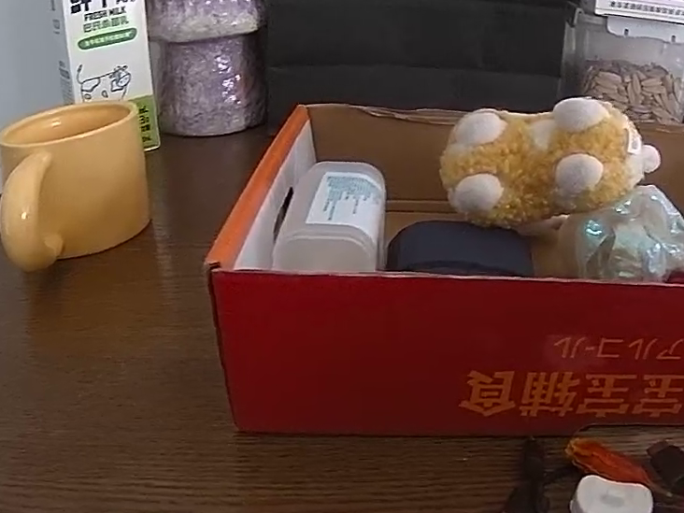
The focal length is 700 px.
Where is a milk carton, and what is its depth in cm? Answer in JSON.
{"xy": [98, 15], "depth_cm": 47.5}
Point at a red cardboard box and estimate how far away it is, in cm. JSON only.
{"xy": [317, 352], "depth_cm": 23.7}
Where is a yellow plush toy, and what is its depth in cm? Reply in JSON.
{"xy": [514, 171], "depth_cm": 32.8}
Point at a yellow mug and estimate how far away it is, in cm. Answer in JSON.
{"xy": [72, 163], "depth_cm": 35.4}
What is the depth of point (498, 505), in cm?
23.5
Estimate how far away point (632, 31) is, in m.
0.524
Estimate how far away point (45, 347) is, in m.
0.307
